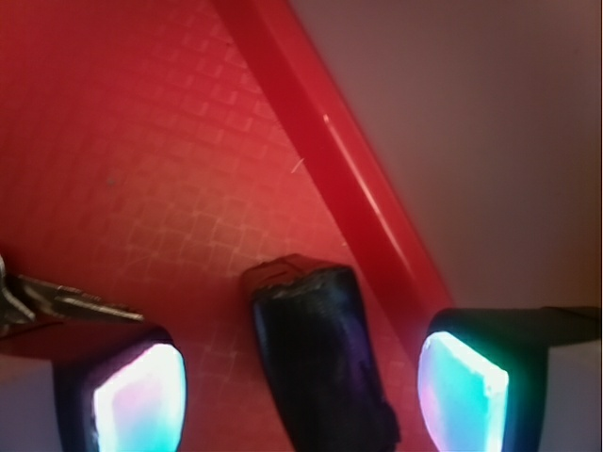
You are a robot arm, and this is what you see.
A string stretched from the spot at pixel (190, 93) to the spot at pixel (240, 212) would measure 1.9 in.
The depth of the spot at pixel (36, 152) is 3.9 in.
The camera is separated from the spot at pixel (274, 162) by 4.8 in.
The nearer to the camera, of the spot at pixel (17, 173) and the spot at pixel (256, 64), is the spot at pixel (17, 173).
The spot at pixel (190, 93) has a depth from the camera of 4.6 in.
